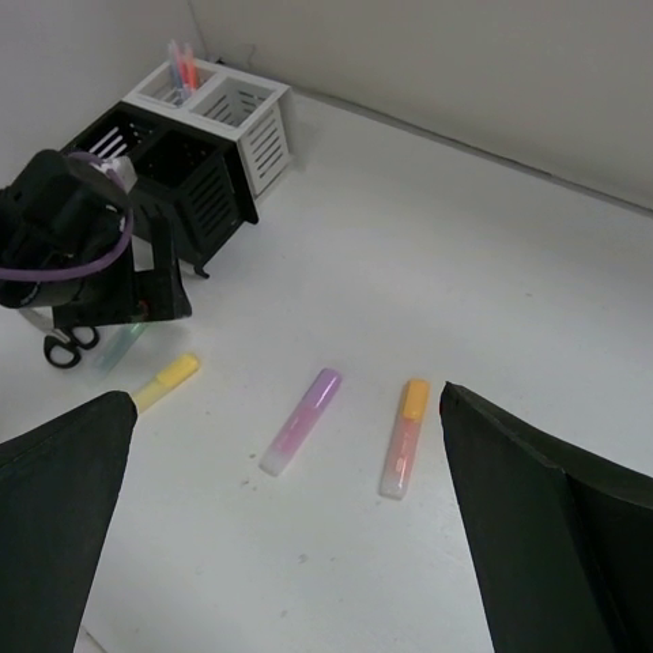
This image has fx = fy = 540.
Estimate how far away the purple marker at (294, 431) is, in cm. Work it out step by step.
Real size ≈ 12.3 cm
Edge pixels: (266, 472), (336, 371)
Size in the image = √((336 − 266)² + (472 − 371)²) = 123 px
Depth = focal length × real size / size in the image = 540 × 12.3 / 123 = 54.0 cm
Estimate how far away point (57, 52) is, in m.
0.767
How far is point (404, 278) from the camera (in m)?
0.620
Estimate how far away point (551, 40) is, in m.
0.572
